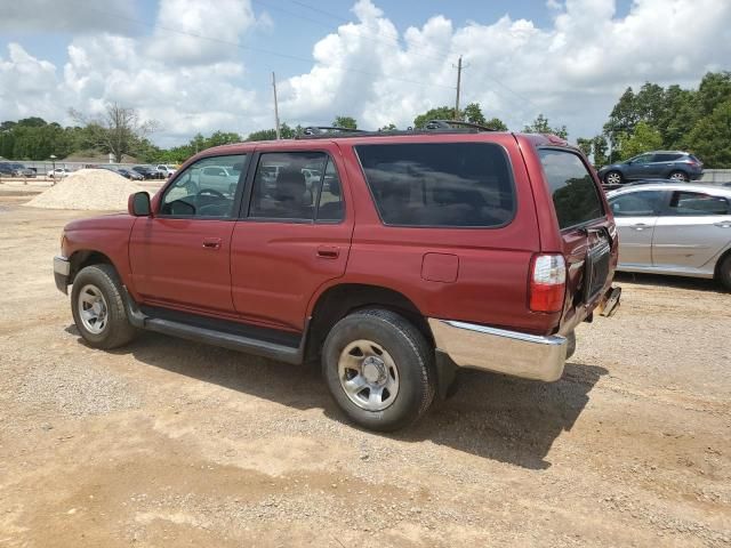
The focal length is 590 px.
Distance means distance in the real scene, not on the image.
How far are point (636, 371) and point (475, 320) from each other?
2.51 metres

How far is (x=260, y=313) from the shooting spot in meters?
4.35

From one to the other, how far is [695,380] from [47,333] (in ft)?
20.3

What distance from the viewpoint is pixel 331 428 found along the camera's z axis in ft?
13.3

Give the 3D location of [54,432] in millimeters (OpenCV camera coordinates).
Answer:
(-2089, 1062, 3969)

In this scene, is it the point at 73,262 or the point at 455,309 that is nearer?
the point at 455,309

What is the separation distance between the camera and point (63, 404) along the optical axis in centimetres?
440

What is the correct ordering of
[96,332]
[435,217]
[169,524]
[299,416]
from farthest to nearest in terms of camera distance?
[96,332] > [299,416] > [435,217] > [169,524]

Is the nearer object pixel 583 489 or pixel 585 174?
pixel 583 489

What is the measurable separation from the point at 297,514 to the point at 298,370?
2160 millimetres

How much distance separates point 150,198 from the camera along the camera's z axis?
5145mm

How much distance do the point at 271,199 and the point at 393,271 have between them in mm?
1244

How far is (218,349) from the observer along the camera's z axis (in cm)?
566

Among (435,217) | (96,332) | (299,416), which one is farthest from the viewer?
(96,332)

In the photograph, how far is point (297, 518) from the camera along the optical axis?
3035 millimetres

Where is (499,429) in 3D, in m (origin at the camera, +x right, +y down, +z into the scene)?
(0.92, 1.07, 4.06)

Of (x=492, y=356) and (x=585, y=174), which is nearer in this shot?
(x=492, y=356)

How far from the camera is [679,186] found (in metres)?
8.82

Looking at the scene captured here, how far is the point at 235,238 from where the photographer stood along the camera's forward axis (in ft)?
14.4

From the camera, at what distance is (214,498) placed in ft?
10.5

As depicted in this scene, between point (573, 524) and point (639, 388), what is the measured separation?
2164 mm

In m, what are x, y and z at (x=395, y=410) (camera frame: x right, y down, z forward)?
(0.19, 0.87, 3.78)

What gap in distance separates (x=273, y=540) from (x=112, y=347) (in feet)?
11.0
